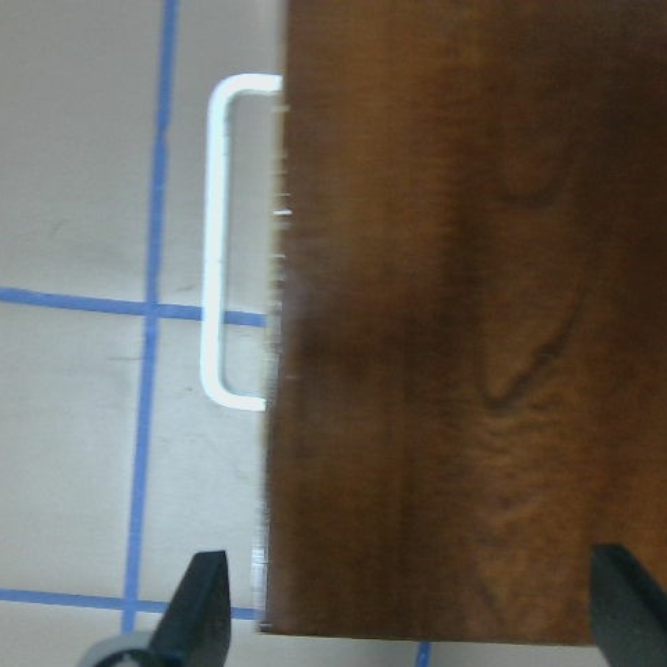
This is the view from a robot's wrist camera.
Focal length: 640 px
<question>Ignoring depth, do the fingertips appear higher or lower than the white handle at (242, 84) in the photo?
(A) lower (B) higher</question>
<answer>A</answer>
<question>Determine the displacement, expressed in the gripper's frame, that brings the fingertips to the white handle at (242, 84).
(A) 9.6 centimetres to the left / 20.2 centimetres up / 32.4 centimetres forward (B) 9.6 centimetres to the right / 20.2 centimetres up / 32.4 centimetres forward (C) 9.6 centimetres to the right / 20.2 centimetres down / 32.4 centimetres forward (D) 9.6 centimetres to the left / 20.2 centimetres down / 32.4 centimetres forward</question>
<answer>A</answer>
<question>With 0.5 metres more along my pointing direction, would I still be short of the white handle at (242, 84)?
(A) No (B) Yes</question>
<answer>A</answer>
